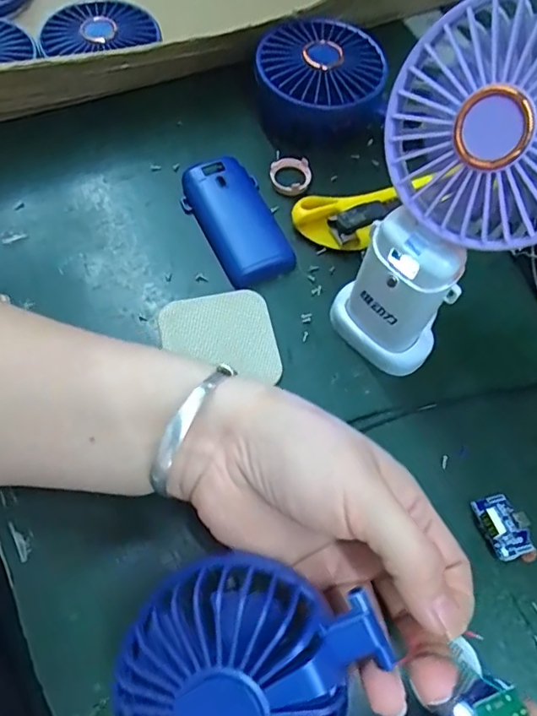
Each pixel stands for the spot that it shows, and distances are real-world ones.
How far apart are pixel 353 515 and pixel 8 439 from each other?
148 millimetres

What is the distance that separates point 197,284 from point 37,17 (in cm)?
27.8

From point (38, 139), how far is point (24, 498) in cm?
25.0

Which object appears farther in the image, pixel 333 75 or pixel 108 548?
pixel 333 75

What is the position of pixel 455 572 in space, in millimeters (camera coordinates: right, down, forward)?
(78, 90, 226)

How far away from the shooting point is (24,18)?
418 mm

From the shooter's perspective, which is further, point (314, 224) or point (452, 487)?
point (314, 224)

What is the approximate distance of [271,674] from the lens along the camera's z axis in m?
0.187

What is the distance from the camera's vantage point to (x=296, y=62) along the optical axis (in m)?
0.359

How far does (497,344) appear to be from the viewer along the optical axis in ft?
1.076

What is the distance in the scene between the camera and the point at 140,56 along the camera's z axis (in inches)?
13.97

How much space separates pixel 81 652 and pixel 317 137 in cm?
33.5

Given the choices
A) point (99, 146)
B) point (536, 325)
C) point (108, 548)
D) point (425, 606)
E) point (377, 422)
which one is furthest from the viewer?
point (99, 146)

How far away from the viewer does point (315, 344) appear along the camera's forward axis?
32.2cm

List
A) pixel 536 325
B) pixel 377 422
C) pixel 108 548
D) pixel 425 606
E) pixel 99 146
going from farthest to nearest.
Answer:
pixel 99 146, pixel 536 325, pixel 377 422, pixel 108 548, pixel 425 606

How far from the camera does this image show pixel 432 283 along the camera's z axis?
245 mm

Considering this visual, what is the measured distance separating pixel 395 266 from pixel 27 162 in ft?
0.883

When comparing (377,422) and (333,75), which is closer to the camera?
(377,422)

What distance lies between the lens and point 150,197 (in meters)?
0.357

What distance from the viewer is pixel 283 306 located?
0.332m

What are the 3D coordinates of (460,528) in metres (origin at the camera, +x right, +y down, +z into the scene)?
(0.099, 0.088, 0.279)

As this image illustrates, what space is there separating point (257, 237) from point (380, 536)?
0.204 meters

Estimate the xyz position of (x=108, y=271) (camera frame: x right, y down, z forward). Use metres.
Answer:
(-0.099, -0.054, 0.334)
